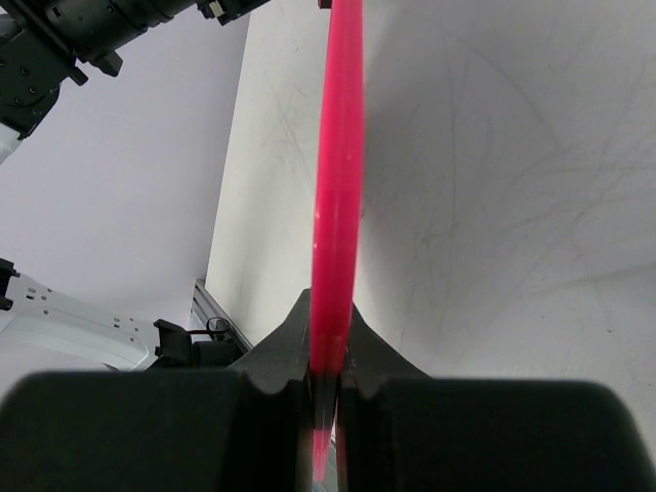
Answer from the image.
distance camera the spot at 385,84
39.4 cm
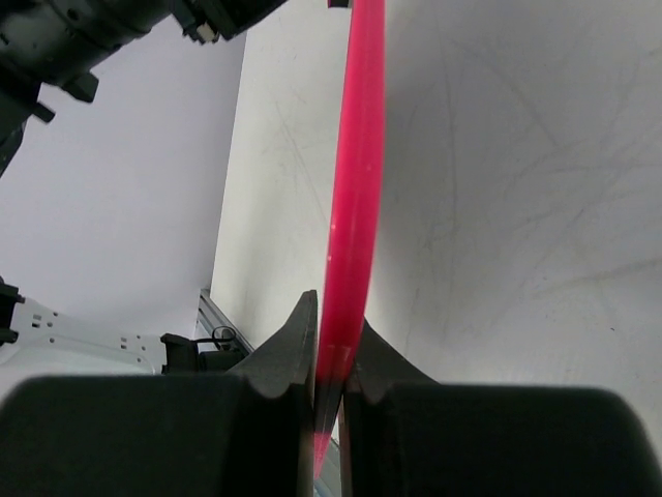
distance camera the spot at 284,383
6.9 cm
